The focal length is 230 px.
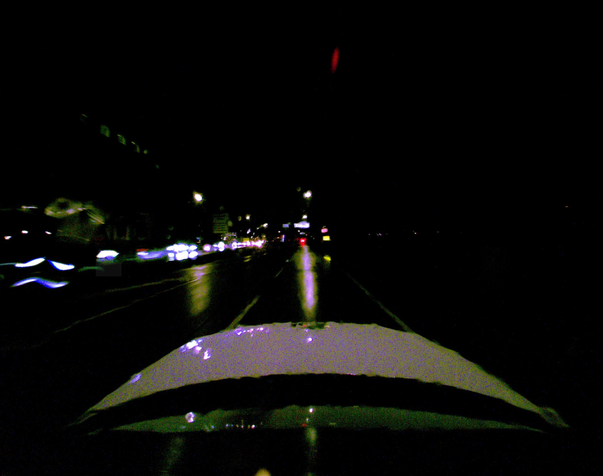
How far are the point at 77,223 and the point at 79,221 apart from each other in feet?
1.83

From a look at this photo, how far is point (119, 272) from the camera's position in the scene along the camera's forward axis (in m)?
9.91

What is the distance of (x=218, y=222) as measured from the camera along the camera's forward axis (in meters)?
22.3

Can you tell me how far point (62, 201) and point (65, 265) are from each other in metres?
12.4

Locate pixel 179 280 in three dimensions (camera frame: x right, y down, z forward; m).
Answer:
(-4.82, 1.66, 8.60)

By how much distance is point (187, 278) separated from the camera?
29.7ft

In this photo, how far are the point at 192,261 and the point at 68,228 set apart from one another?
48273 millimetres

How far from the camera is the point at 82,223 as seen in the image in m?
43.4

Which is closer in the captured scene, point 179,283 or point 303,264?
point 179,283

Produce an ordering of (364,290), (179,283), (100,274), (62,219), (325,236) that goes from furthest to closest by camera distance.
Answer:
(62,219)
(325,236)
(100,274)
(179,283)
(364,290)

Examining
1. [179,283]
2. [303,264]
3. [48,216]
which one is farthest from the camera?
[303,264]

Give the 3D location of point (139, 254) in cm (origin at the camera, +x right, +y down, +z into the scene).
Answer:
(-1561, 161, 2115)

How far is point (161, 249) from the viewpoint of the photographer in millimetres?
46142

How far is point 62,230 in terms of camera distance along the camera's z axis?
43.2 meters

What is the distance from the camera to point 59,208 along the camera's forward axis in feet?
64.1

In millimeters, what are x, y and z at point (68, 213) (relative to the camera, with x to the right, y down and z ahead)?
(-45471, -4295, 43241)

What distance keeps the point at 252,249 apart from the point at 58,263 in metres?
22.6

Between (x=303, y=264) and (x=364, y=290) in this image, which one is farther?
(x=303, y=264)

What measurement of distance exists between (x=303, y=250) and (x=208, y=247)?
5300 cm

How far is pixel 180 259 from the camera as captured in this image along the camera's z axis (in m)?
15.5

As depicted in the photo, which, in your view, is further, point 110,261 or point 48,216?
point 48,216

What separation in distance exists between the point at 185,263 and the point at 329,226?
23959 millimetres

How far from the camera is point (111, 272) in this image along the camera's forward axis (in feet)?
31.8
